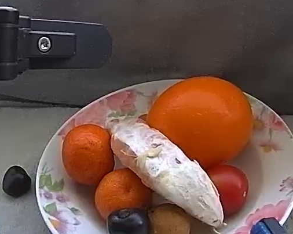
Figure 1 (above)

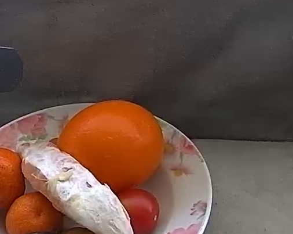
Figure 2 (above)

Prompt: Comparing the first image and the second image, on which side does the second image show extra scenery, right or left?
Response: right

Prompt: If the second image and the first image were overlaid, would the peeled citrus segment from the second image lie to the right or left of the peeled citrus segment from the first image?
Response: left

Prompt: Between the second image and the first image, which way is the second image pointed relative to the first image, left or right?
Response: right

